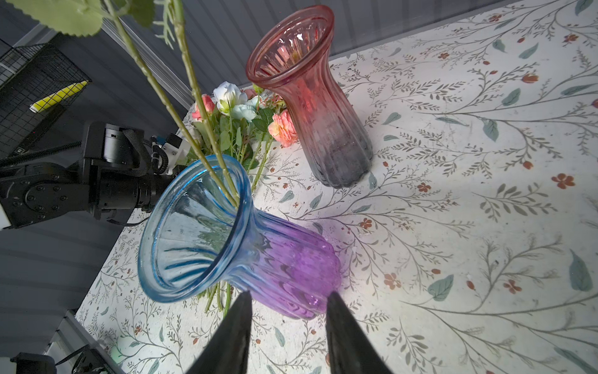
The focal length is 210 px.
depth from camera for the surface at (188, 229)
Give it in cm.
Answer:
Around 17.8 centimetres.
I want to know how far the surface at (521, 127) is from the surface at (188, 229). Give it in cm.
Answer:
Around 40.7 centimetres.
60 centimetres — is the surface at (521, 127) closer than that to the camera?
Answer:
Yes.
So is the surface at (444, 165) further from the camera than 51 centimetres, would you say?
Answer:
No.
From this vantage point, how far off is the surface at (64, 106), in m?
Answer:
Around 0.436 metres.
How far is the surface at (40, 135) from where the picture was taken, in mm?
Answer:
Around 408 millimetres.
